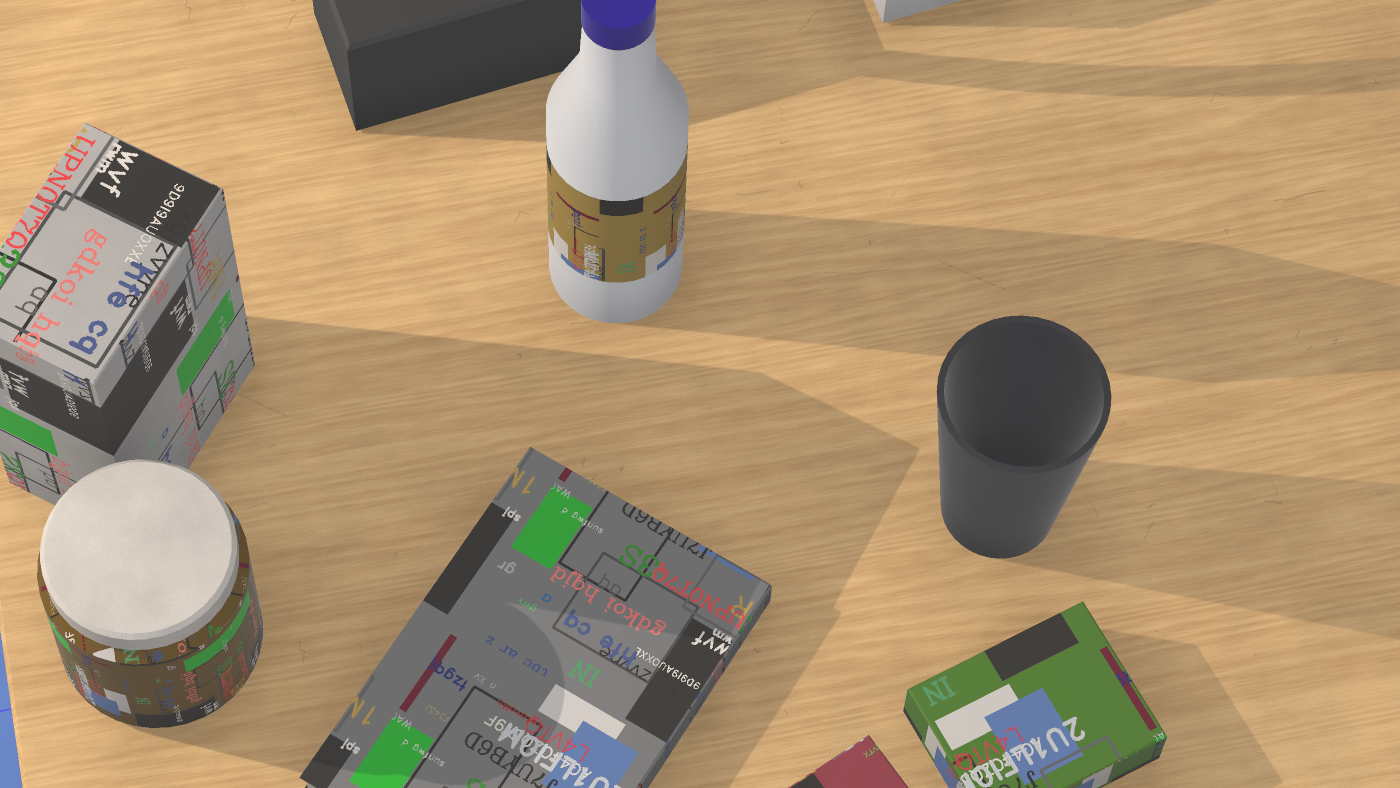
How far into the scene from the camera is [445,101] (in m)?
1.774

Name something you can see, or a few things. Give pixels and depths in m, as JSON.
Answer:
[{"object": "box", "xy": [1037, 712], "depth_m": 1.630}]

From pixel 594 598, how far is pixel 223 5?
350 millimetres

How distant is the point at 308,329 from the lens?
1729mm

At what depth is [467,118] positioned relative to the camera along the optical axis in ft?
5.830

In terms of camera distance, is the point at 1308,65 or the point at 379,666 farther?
the point at 1308,65

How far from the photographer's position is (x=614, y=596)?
165.8 centimetres

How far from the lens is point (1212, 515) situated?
66.95 inches

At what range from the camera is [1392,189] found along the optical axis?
5.817 ft

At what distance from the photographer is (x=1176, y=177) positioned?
1773 millimetres

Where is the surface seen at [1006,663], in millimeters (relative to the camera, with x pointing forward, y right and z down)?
(1639, 129, 114)

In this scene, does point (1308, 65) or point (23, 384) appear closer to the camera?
point (23, 384)

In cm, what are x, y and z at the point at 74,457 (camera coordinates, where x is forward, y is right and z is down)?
(162.1, -26.1, 2.7)

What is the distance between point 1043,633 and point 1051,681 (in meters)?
0.022

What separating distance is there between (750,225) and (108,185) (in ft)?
1.055

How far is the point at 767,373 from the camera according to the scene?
1.725 meters

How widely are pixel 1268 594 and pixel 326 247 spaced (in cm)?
44.7

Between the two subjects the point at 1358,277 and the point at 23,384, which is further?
the point at 1358,277
